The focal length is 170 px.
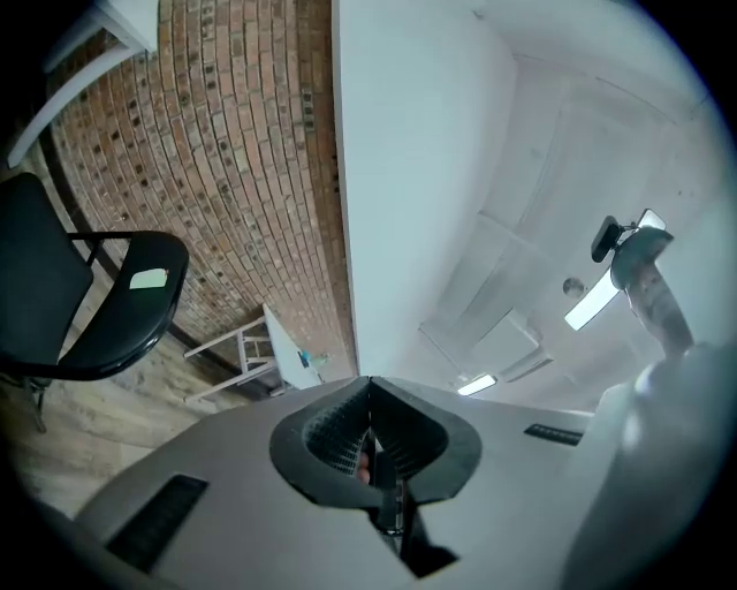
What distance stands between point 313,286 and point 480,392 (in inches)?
122.99

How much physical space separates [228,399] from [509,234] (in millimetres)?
3174

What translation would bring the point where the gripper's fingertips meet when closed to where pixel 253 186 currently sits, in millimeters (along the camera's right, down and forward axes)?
(-557, -571, 573)

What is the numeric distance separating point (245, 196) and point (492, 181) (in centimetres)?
216.4

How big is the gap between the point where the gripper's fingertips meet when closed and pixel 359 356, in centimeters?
261.4

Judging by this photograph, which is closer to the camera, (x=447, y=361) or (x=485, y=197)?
(x=485, y=197)

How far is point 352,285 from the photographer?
1.389 metres

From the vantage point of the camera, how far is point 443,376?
3.350 meters

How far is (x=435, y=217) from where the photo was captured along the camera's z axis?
135.4 centimetres

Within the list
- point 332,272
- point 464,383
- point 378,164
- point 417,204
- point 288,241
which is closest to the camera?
point 378,164

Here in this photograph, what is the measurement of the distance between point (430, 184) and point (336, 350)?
216.3cm

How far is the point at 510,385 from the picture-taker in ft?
6.007

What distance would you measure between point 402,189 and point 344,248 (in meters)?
0.571

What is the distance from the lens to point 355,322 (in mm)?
1830

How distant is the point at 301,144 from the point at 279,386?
2616mm

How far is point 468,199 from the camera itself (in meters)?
1.423

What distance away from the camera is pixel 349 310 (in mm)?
1834

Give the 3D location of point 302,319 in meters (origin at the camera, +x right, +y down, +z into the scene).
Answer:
(-0.588, 0.250, 1.521)

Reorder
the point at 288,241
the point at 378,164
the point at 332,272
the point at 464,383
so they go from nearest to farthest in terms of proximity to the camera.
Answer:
the point at 378,164 < the point at 288,241 < the point at 332,272 < the point at 464,383

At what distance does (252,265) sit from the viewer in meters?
0.946

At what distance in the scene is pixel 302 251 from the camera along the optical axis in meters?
1.088

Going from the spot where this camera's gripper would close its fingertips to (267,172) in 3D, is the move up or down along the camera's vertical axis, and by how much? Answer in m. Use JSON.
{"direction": "up", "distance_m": 0.634}

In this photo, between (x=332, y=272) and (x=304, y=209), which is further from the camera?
(x=332, y=272)

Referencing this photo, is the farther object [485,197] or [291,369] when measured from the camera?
[485,197]

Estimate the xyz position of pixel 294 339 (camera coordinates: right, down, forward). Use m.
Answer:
(-0.726, 0.470, 1.637)

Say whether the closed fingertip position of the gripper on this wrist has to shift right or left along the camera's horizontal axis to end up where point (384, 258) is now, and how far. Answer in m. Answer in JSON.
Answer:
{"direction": "right", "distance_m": 0.126}

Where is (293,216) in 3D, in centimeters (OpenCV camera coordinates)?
(-41.8, -43.3, 90.0)
